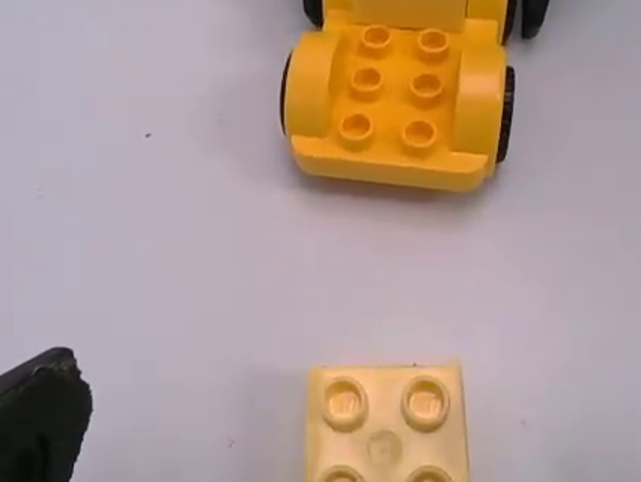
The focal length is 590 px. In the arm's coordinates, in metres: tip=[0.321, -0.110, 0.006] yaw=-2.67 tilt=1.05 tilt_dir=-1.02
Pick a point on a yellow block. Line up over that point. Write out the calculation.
Yellow block: at (385, 452)
Spot straight below the gripper: (383, 418)
Offset right in the picture ≈ 0.000 m
Offset up in the picture ≈ -0.007 m
Picture right, in the arm's axes = (cos(yaw), sin(yaw)) = (cos(-2.67), sin(-2.67)) = (-0.891, -0.454)
Picture up, in the arm's axes = (-sin(yaw), cos(yaw)) = (0.454, -0.891)
Move = offset right · picture right + offset up · picture up = 0.000 · (-0.891, -0.454) + (-0.007) · (0.454, -0.891) = (-0.003, 0.006) m
Target = tip + move = (0.321, -0.110) + (-0.003, 0.006) = (0.318, -0.104) m
Length of the move = √((-0.003)² + 0.006²) = 0.007 m
Lined up before moving (within 0.02 m)? 0.007 < 0.02, so yes
